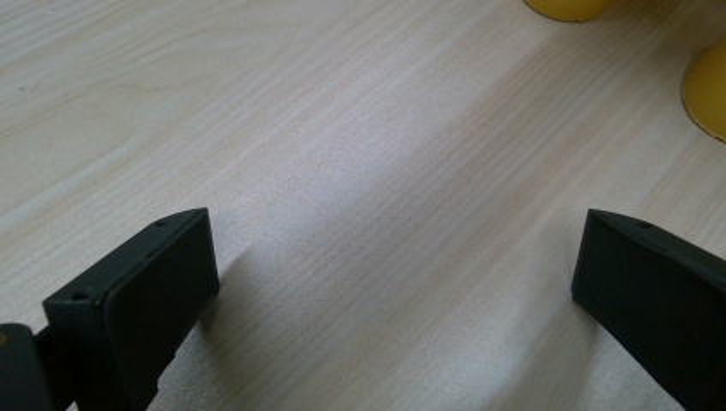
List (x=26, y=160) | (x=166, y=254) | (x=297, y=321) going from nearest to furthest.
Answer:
(x=166, y=254)
(x=297, y=321)
(x=26, y=160)

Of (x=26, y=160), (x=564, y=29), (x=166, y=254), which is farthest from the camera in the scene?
(x=564, y=29)

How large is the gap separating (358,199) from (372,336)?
38 millimetres

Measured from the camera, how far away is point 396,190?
4.33 inches

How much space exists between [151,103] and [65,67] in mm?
38

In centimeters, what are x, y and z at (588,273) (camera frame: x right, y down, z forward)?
(5.0, 1.5, 8.3)

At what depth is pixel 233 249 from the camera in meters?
0.102

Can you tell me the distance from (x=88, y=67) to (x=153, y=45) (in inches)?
0.92

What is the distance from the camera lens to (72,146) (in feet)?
0.382

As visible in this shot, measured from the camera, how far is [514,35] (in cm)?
13.8

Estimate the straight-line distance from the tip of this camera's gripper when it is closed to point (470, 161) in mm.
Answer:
31

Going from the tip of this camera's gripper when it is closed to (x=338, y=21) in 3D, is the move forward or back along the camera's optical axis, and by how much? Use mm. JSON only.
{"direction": "forward", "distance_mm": 28}

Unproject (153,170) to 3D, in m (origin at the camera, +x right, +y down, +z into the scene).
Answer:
(-0.064, -0.011, 0.113)

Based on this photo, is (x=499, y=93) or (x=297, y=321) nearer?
(x=297, y=321)

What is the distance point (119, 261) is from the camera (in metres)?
0.064

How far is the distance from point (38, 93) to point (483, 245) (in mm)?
154

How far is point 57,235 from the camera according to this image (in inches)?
4.09

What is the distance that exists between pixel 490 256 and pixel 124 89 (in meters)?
0.131

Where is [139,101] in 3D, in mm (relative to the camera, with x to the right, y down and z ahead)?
(-75, -35, 124)

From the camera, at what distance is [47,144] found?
117 millimetres

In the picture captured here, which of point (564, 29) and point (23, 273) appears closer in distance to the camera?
point (23, 273)

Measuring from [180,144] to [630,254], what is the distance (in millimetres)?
122

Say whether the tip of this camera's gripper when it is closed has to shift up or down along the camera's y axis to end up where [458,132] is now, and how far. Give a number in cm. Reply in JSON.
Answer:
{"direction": "up", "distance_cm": 3.1}

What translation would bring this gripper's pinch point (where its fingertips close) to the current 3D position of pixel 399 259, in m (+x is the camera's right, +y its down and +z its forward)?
(0.000, 0.007, -0.012)

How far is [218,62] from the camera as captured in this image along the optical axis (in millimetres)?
132

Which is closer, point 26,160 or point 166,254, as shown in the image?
point 166,254

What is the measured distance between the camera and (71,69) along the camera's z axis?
5.14 inches
